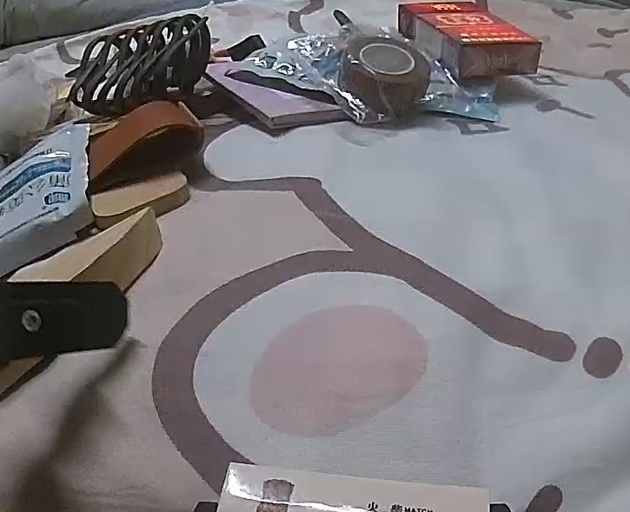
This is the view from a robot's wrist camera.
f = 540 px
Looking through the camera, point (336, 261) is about 17.3 centimeters away.
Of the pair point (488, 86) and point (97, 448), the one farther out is point (488, 86).
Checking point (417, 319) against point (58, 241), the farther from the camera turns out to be point (58, 241).
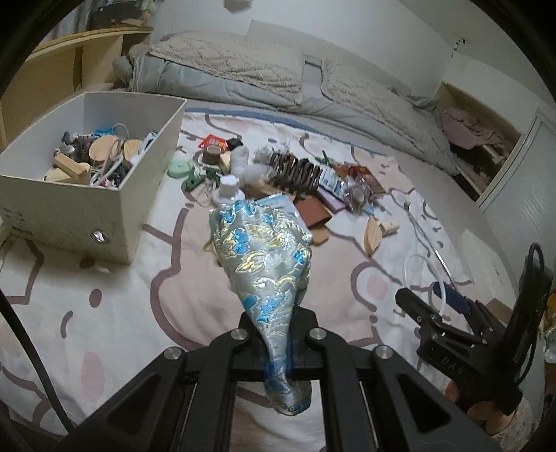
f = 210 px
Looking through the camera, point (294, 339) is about 7.8 centimeters away.
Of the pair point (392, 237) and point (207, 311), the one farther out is point (392, 237).
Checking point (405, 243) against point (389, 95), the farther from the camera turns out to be point (389, 95).
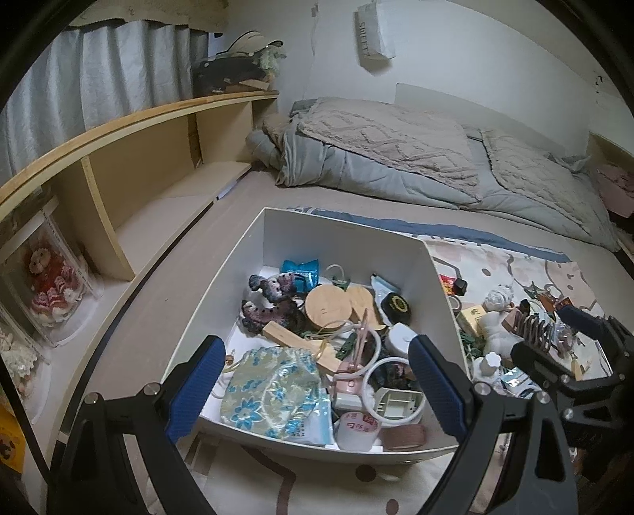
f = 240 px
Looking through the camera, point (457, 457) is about 4.3 centimeters away.
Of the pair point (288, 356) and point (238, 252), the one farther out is point (238, 252).
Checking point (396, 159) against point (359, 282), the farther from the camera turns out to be point (396, 159).
